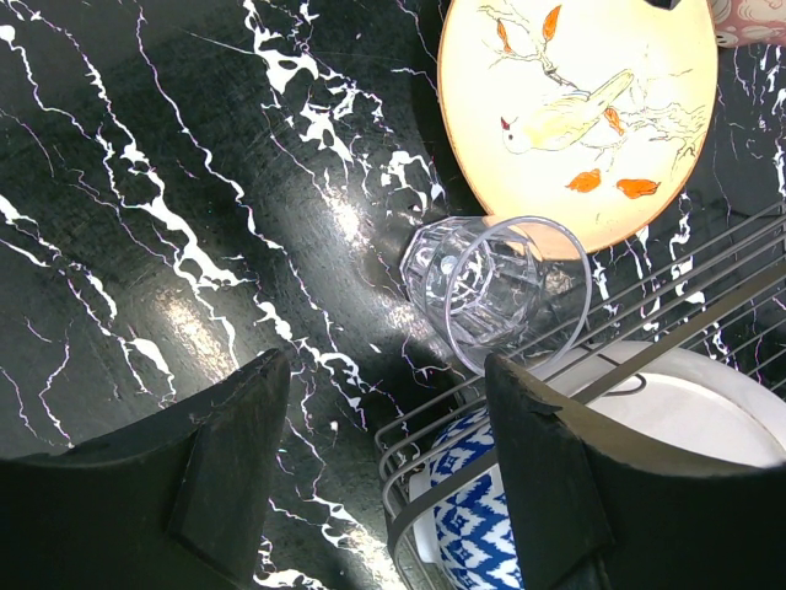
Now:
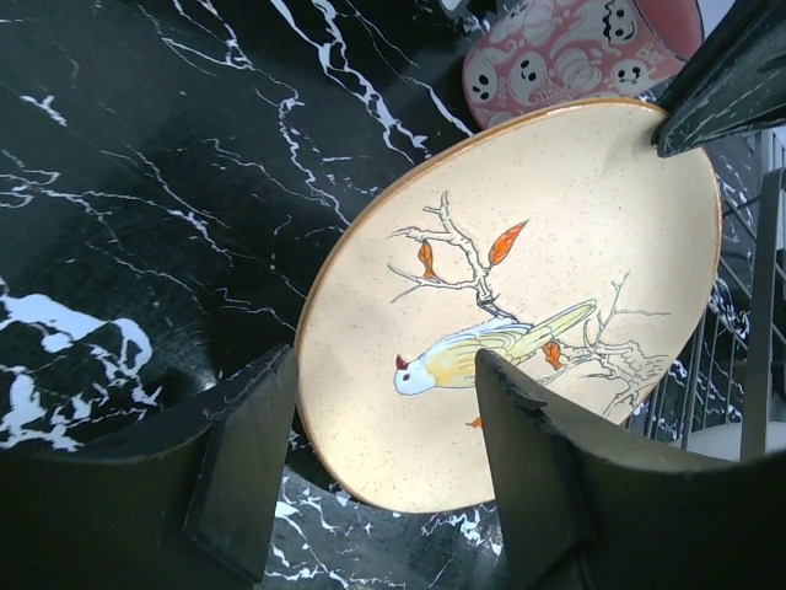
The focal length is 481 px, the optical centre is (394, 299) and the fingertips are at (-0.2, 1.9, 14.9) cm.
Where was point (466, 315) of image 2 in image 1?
[539, 82]
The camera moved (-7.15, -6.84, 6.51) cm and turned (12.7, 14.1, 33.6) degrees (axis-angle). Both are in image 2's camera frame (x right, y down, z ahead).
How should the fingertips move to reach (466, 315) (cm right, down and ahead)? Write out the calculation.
In image 1: (539, 82)
Lens distortion: small
Corrected for the turn = (539, 82) rotated by (-12.7, -14.1, -33.6) degrees = (315, 191)
Parallax in x = 315 − 466 = -151 px
Pixels from centre = 315 − 394 = -79 px
Depth = (focal length × move right − pixels from centre × move ahead) ÷ parallax = (481 × (-7.15) − (-79) × 6.51) ÷ (-151) = (-3439.15 − (-514.29)) ÷ (-151) = -2924.86 ÷ (-151) = 19.4 cm
Right of the camera = (x − centre x) × depth ÷ focal length = (466 − 394) × 19.4 ÷ 481 = 2.9 cm
Down from the camera = (y − centre y) × depth ÷ focal length = (315 − 299) × 19.4 ÷ 481 = 0.6 cm
From the fingertips = (right, down, depth) − fingertips = (2.9, 0.6, 19.4) − (-0.2, 1.9, 14.9) = (3.1, -1.3, 4.5) cm
Between the fingers? no
